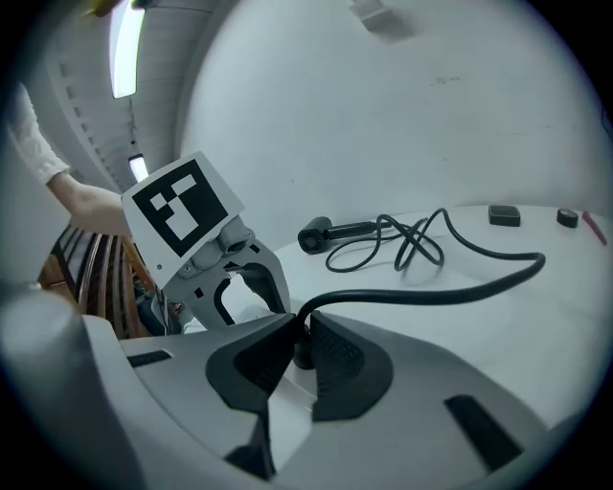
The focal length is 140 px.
[request] From where this photo was taken, how far away is point (392, 312)?
[reply] 13.9 cm.
[request] Out of point (223, 266) and point (223, 209), which is closer in?
[reply] Point (223, 209).
[request] What's the camera's distance to point (217, 275)?
[reply] 12.0 cm.
[request] Point (246, 114) further away than point (251, 276)? Reply YES or NO.
[reply] YES.
[request] I want to know how far point (294, 157) is from the camera.
[reply] 51.2 cm.
